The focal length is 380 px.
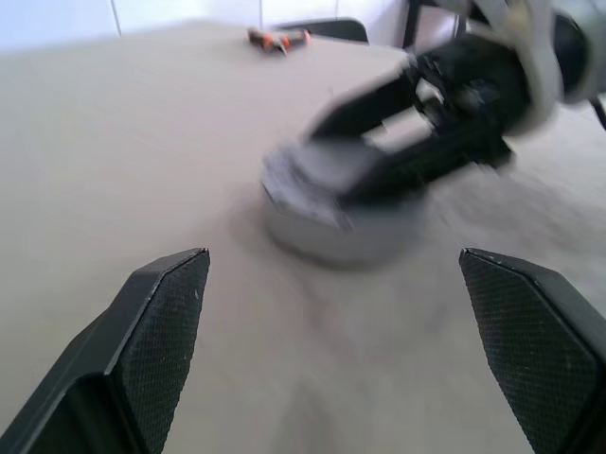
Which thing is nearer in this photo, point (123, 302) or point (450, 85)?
point (123, 302)

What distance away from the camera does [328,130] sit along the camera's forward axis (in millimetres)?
219

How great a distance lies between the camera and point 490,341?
87mm

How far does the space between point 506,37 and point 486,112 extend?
41mm

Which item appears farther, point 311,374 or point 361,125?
point 361,125

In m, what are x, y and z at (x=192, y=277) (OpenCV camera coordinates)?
(-0.028, 0.012, 0.091)

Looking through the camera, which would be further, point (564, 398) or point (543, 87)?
point (543, 87)

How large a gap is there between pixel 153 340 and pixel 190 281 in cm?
2.4

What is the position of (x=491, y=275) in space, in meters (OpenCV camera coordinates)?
(0.044, 0.011, 0.086)

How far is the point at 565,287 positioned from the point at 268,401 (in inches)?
4.13

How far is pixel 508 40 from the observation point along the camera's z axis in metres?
0.173

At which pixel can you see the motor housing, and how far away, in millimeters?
[328, 221], 173 millimeters

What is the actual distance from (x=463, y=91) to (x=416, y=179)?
0.177 ft

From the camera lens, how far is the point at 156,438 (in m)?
0.067

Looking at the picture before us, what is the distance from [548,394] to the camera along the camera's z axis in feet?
0.218

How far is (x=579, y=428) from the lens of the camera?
6.0 centimetres

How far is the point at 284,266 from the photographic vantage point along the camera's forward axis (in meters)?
0.194

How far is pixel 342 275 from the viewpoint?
0.625 ft
